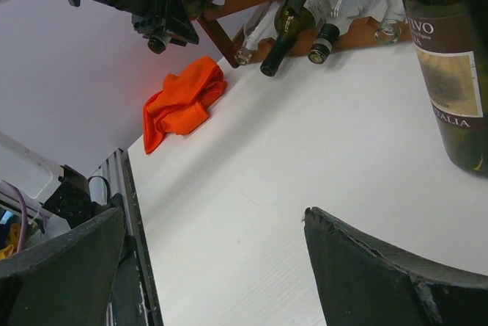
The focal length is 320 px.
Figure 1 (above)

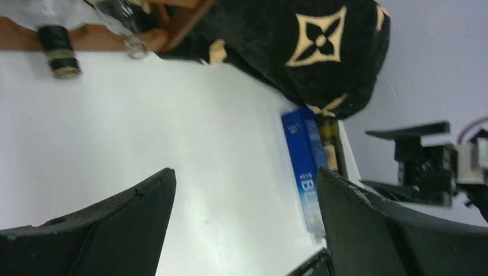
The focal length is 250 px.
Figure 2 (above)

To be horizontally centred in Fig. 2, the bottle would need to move right.
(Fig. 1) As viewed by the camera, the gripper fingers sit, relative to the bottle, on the left.
